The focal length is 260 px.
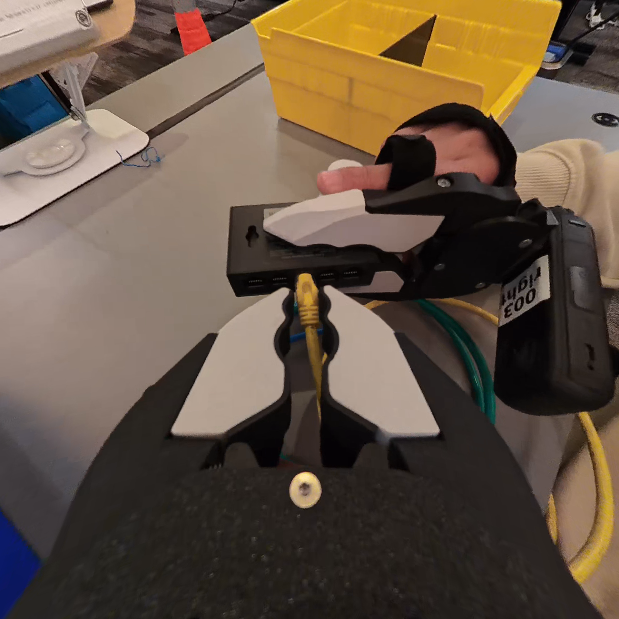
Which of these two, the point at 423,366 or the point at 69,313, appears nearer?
the point at 423,366

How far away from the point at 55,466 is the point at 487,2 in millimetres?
644

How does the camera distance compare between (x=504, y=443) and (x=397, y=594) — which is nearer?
(x=397, y=594)

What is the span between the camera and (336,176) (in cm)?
13.7

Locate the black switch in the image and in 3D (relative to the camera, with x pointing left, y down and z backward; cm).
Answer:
[267,258], at (2.3, -2.8, -14.2)

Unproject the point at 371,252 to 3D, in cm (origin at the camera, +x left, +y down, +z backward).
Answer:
(-3.5, -3.2, -14.6)

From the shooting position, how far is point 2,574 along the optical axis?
0.146 m

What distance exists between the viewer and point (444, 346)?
22.1 centimetres

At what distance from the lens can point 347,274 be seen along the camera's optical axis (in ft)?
0.494

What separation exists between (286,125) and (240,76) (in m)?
0.181

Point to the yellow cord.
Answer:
(308, 308)

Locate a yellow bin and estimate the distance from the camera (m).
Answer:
(384,84), 0.266 m

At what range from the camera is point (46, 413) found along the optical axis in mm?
211

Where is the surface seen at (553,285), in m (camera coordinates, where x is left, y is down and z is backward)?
(-0.117, -0.011, -0.125)

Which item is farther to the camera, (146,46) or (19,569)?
(146,46)

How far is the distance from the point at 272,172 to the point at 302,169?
1.56 inches

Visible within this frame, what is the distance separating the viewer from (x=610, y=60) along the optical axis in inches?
66.47

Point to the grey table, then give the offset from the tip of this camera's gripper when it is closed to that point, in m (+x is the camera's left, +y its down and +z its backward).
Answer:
[134,253], offset (0.191, -0.052, -0.142)

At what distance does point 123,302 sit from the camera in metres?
0.257

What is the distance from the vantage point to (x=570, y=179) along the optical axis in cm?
18.7

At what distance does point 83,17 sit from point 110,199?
0.545ft
